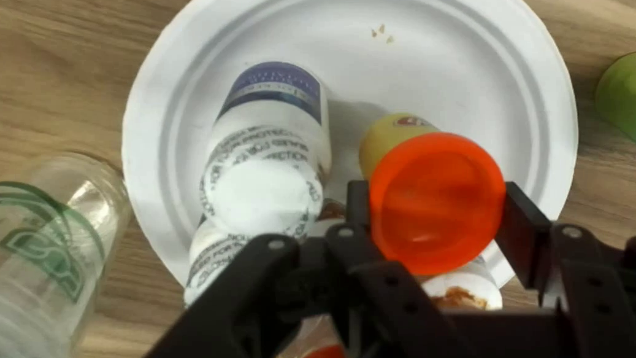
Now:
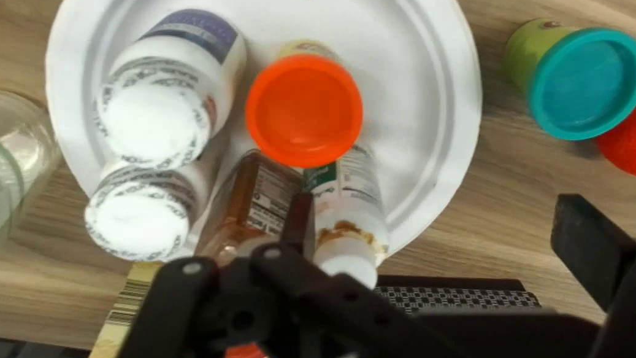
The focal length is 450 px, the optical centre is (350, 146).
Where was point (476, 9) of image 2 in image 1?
[567, 46]
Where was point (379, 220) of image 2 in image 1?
[491, 281]
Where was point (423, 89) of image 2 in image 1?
[510, 131]
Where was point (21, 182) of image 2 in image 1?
[102, 253]
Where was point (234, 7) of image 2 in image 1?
[313, 57]
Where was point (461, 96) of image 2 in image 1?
[555, 138]
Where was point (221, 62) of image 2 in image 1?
[319, 121]
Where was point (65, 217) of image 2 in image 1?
[131, 277]
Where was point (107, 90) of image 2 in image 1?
[216, 168]
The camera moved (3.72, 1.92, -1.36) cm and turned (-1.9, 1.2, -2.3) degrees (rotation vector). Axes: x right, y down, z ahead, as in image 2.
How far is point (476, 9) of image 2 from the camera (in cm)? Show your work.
In image 1: (567, 46)
Lens distortion: small
Corrected for the turn = (567, 46) rotated by (1.9, -1.2, 2.3) degrees = (561, 40)
Parallax in x = 561 - 476 = 85 px
Pixels from centre = 561 - 350 = 211 px
Depth = (focal length * move right - pixels from centre * move ahead) / parallax = (450 * 3.72 - 211 * (-1.36)) / 85 = (1674 - (-286.96)) / 85 = 1960.96 / 85 = 23.1 cm
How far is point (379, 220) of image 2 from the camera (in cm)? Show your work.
In image 1: (491, 281)
Lens distortion: small
Corrected for the turn = (491, 281) rotated by (1.9, -1.2, 2.3) degrees = (474, 269)
Parallax in x = 474 - 379 = 95 px
Pixels from centre = 474 - 350 = 124 px
Depth = (focal length * move right - pixels from centre * move ahead) / parallax = (450 * 3.72 - 124 * (-1.36)) / 95 = (1674 - (-168.64)) / 95 = 1842.64 / 95 = 19.4 cm
